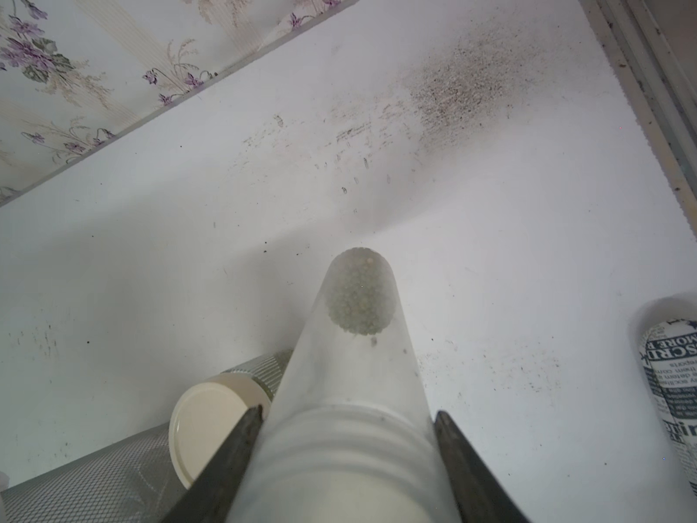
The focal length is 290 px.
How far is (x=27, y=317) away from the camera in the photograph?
47.7 centimetres

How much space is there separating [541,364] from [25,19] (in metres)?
0.67

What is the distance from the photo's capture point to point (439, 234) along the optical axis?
0.33 m

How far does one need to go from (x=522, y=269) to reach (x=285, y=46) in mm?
397

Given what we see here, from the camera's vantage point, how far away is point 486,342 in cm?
30.4

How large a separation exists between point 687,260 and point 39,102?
807 mm

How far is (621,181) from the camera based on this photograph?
0.29 metres

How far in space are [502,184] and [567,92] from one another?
0.11m

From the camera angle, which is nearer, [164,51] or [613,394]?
[613,394]

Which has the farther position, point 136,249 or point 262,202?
point 136,249

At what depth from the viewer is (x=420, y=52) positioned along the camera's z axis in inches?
13.73

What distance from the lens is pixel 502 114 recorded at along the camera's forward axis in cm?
31.9

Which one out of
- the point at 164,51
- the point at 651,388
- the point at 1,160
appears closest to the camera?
the point at 651,388

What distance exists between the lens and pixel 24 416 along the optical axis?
0.46 m

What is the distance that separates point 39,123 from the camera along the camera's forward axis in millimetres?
450

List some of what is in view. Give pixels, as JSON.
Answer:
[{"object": "slim jar", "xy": [357, 362]}]

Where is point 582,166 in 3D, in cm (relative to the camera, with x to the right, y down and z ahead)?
(23.7, -8.9, 29.6)

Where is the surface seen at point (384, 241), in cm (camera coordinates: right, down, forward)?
(4.2, -2.1, 33.9)
